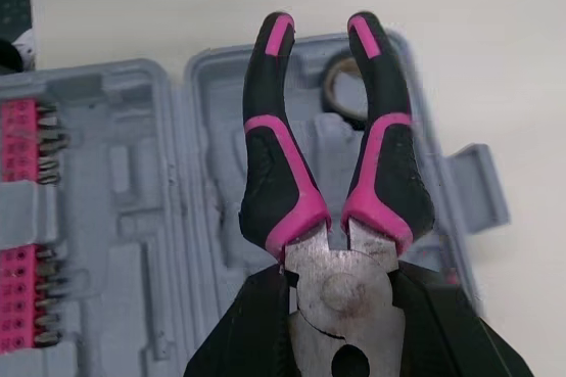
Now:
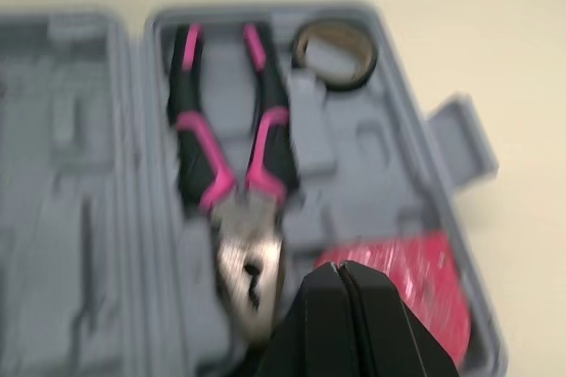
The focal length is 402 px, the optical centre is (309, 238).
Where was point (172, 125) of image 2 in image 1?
[210, 173]
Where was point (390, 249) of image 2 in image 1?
hidden
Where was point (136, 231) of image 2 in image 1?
[186, 277]
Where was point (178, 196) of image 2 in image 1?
[219, 243]
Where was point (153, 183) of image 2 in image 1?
[199, 232]
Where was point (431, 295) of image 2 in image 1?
hidden
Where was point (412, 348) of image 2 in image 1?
on the gripper
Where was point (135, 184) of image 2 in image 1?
[183, 234]
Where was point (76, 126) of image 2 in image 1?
[130, 175]
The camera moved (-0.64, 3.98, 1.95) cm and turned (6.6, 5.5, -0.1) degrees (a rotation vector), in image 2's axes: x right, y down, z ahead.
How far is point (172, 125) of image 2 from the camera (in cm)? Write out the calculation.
In image 1: (210, 173)
Lens distortion: small
With the camera's turn undone = (210, 173) rotated by (-6.6, -5.5, 0.1) degrees = (169, 218)
Disparity in y = 218 - 125 = 93 px
Pixels from centre = 218 - 238 = -20 px
Depth = (focal length · move down - pixels from centre · move ahead) / disparity = (402 · 3.98 - (-20) · 1.95) / 93 = (1599.96 - (-39)) / 93 = 1638.96 / 93 = 17.6 cm
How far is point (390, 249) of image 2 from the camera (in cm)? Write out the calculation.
In image 1: hidden, so can't triangulate
Estimated depth ≈ 15.9 cm
